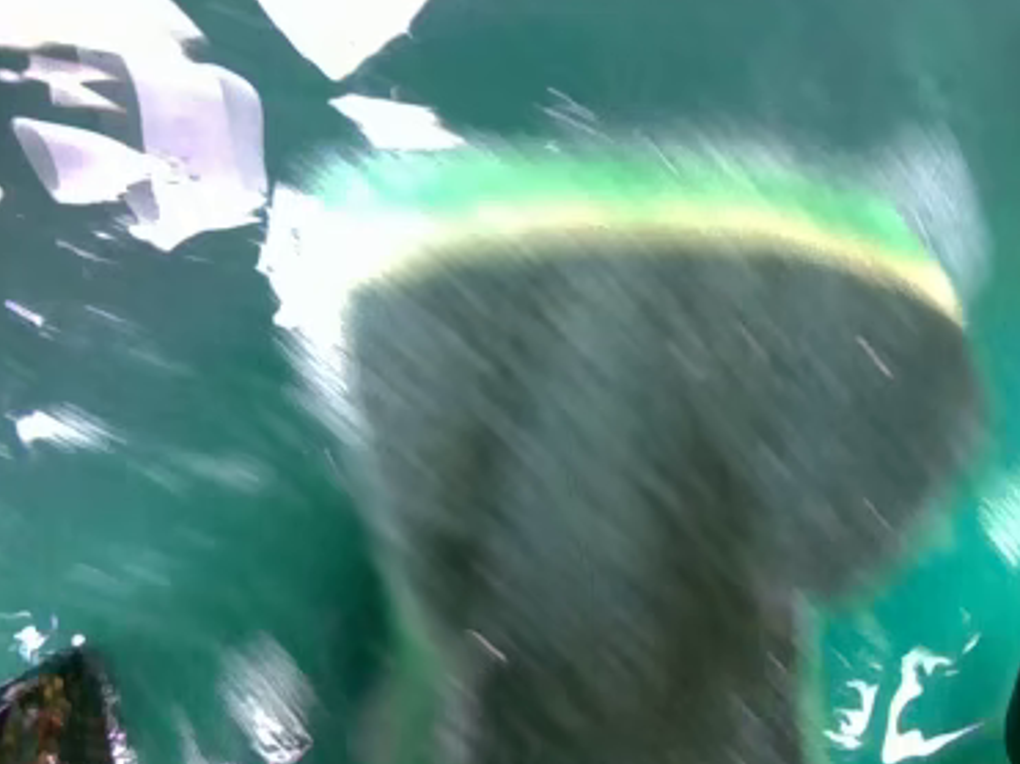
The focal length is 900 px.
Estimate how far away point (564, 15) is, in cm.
8.2
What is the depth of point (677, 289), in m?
0.091
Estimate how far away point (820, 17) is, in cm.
8.5
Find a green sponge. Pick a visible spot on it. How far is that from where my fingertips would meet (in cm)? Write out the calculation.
Where the fingertips would meet: pixel (560, 695), depth ≈ 9.5 cm
Green sponge: pixel (650, 375), depth ≈ 9.3 cm
Ahead = object depth - fingertip depth = 9.3 - 9.5 = -0.2 cm
Right of the fingertips ≈ 0.9 cm
Down from the fingertips ≈ -3.4 cm
Total distance = sqrt(ahead^2 + right^2 + down^2) = sqrt((-0.2)^2 + 0.9^2 + (-3.4)^2) = 3.5 cm
